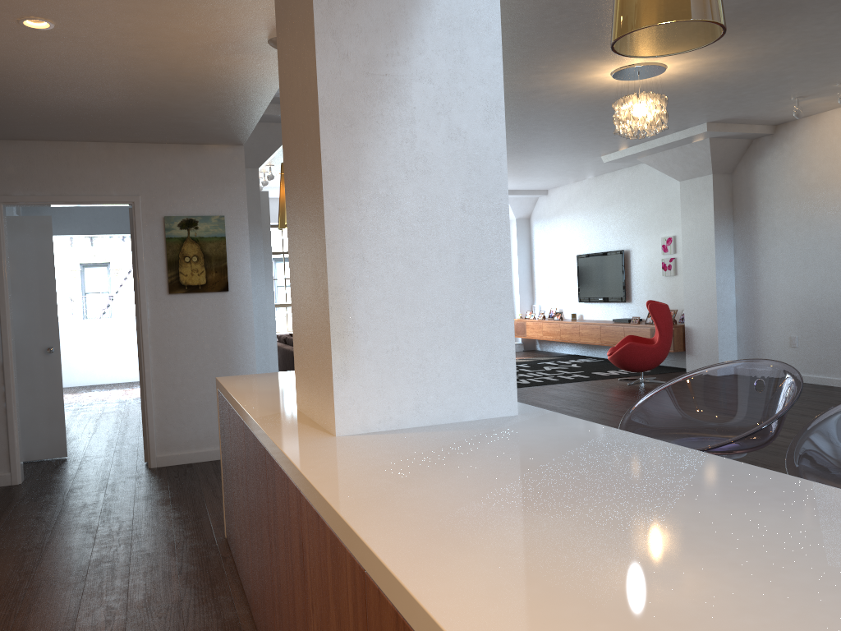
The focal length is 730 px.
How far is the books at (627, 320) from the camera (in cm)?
1115.6
